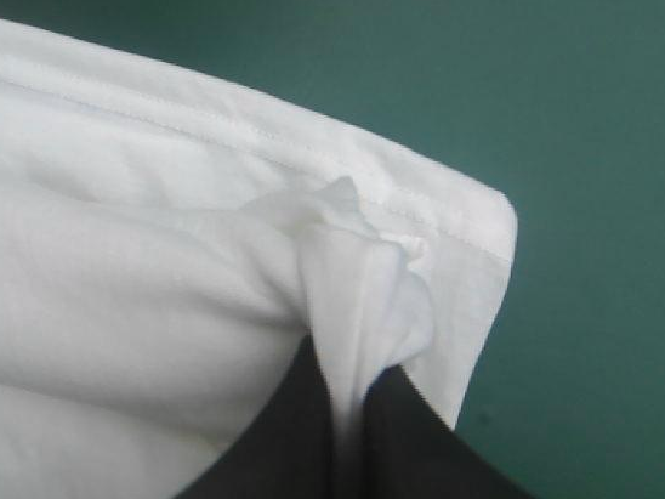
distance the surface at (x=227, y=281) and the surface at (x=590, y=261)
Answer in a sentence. It's about 0.111 meters.
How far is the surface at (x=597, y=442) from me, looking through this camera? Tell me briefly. 0.191 meters from the camera.
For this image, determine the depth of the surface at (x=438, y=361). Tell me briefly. 0.182 meters or so.
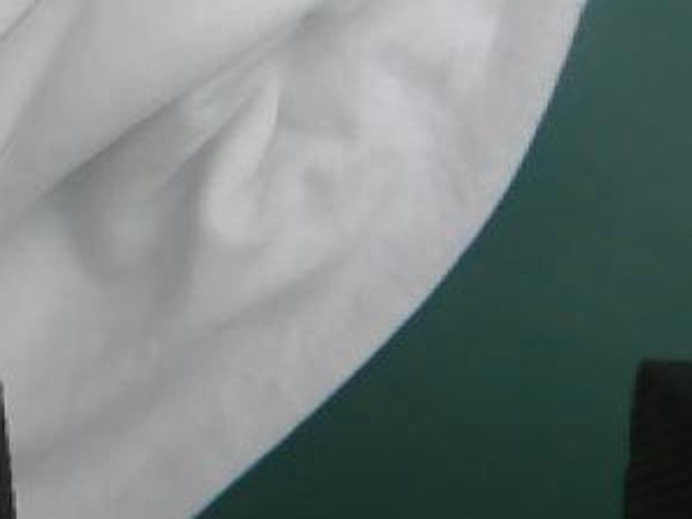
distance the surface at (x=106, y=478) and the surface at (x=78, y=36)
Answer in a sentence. It's about 0.081 meters.
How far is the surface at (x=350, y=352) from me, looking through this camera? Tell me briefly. 0.209 meters from the camera.
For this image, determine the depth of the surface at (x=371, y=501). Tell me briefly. 0.218 meters or so.
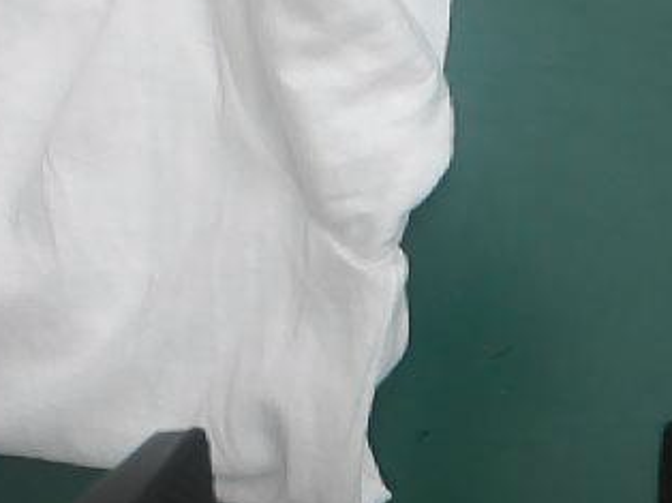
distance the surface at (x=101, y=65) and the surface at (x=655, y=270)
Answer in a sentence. It's about 0.164 meters.
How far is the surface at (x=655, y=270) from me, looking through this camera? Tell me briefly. 0.292 meters from the camera.
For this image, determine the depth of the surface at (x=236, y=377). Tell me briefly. 0.290 meters or so.
